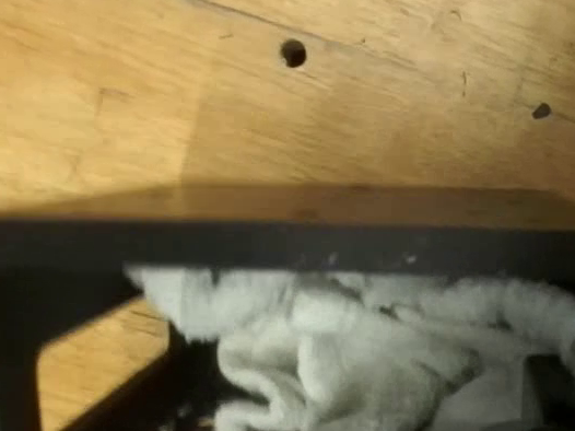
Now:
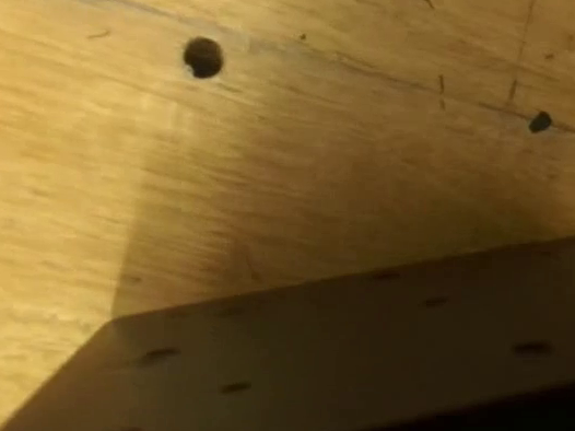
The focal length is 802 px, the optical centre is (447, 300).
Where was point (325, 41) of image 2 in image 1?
[379, 43]
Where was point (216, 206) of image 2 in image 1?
[295, 158]
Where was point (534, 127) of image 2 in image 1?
[536, 114]
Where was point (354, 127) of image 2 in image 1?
[396, 108]
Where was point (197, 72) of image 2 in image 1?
[288, 64]
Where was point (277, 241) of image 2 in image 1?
[335, 187]
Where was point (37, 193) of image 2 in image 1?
[180, 141]
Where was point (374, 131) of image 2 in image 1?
[410, 112]
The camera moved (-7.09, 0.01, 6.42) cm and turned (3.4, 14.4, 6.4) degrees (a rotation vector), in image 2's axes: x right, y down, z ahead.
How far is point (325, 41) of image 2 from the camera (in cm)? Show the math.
Match in image 1: (379, 43)
Lens distortion: small
Without the rotation = (379, 43) rotated by (-3.4, -14.4, -6.4) degrees = (143, 102)
Disparity in x = 143 - 325 = -182 px
Pixels from centre = 143 - 447 = -304 px
Depth = (focal length * move right - pixels from centre * move ahead) / disparity = (802 * (-7.09) - (-304) * 6.42) / (-182) = (-5686.18 - (-1951.68)) / (-182) = -3734.5 / (-182) = 20.5 cm
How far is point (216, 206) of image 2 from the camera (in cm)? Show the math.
Match in image 1: (295, 158)
Lens distortion: small
Without the rotation = (295, 158) rotated by (-3.4, -14.4, -6.4) degrees = (59, 228)
Disparity in x = 59 - 216 = -157 px
Pixels from centre = 59 - 447 = -388 px
Depth = (focal length * move right - pixels from centre * move ahead) / disparity = (802 * (-7.09) - (-388) * 6.42) / (-157) = (-5686.18 - (-2490.96)) / (-157) = -3195.22 / (-157) = 20.4 cm
